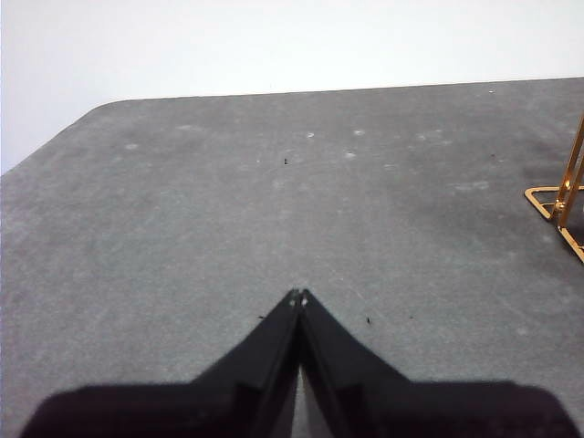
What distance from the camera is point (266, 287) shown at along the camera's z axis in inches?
12.32

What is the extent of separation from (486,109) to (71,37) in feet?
2.140

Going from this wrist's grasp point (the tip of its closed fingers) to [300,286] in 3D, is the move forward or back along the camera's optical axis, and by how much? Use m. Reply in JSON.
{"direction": "forward", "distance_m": 0.180}

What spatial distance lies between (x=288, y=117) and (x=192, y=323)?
0.403 m

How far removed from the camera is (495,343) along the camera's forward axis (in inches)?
10.15

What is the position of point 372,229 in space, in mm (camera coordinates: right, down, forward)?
(65, 9, 366)

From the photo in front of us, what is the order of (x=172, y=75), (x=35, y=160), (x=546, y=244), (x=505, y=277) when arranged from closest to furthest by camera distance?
(x=505, y=277)
(x=546, y=244)
(x=35, y=160)
(x=172, y=75)

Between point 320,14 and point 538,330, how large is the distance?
0.563 m

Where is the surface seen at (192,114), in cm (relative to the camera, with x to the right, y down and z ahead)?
(-16.8, -16.6, 65.5)

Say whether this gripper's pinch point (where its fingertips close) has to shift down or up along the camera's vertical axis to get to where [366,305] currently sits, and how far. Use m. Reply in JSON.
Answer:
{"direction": "down", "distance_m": 0.034}

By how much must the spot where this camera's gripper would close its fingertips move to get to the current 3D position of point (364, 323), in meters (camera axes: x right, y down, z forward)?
(0.044, 0.043, 0.146)

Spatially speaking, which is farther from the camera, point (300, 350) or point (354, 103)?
point (354, 103)

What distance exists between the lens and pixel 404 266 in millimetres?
323

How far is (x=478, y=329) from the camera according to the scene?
0.268 m

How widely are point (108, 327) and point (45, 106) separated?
1.977ft

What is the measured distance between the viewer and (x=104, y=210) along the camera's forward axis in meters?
0.424

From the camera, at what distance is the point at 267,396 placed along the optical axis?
7.9 cm

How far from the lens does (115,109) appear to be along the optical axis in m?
0.706

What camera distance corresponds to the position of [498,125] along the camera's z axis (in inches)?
21.18

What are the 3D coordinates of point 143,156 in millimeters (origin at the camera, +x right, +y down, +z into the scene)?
(-198, -81, 531)

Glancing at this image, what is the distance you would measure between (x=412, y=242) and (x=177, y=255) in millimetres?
199

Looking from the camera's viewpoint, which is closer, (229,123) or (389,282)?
(389,282)

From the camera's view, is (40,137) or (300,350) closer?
(300,350)

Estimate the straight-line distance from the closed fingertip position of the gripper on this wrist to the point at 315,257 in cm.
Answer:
20.6

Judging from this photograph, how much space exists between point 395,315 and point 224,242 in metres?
0.161

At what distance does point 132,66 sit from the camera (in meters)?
0.694

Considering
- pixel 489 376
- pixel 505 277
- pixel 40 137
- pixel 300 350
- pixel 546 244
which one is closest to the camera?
pixel 300 350
